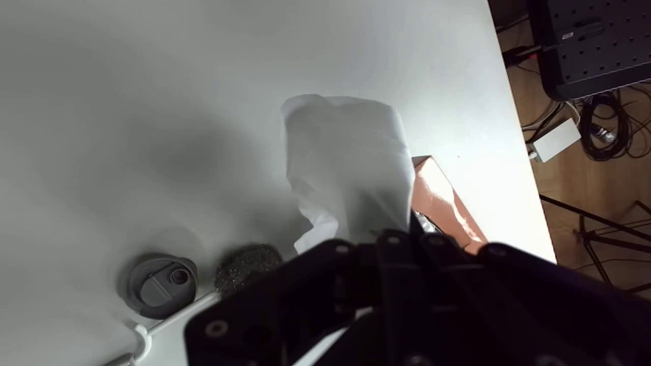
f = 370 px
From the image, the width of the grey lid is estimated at 9 centimetres.
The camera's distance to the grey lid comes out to 48 centimetres.
